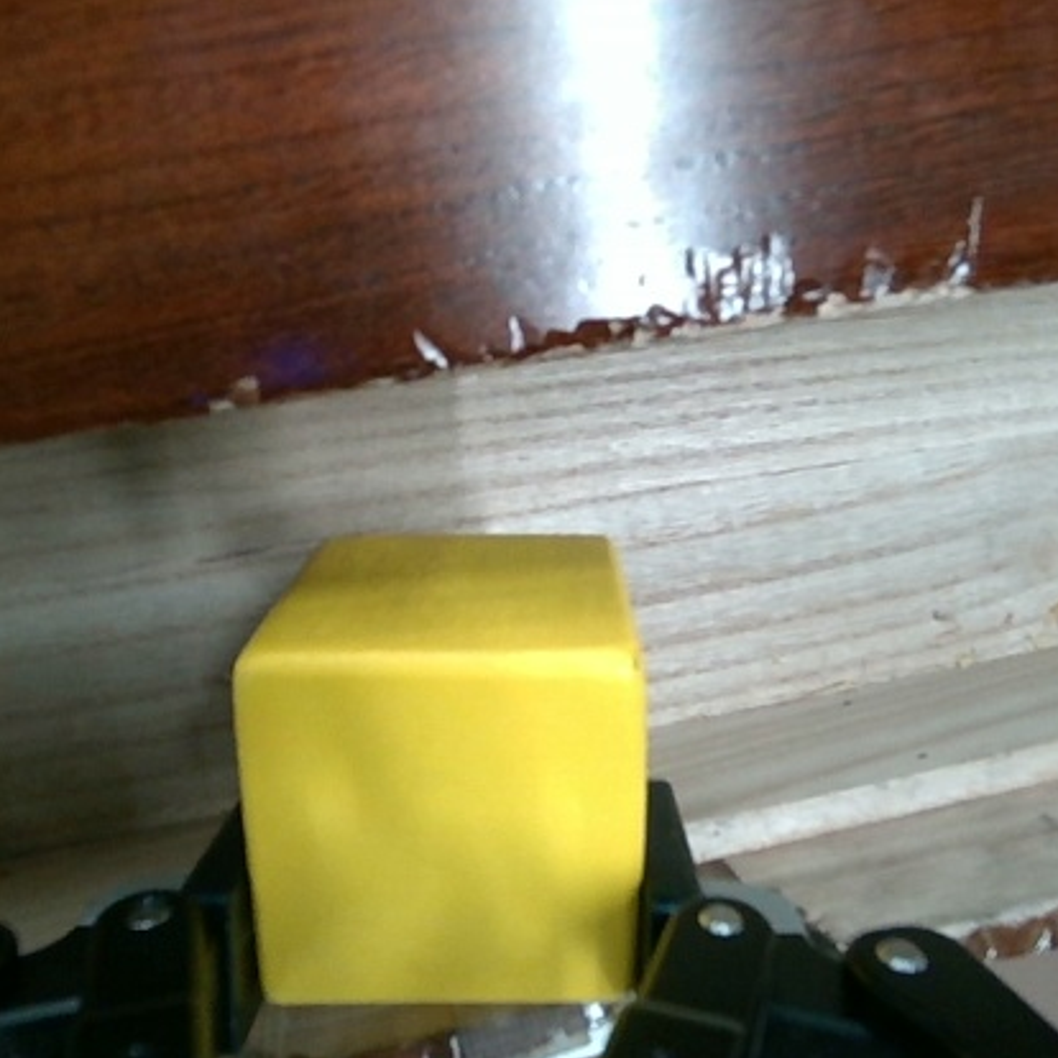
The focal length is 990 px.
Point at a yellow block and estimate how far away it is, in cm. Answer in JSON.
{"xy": [443, 688], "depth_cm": 11.6}
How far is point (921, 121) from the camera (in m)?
0.12
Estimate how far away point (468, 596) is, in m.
0.14
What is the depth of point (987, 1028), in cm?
9.6
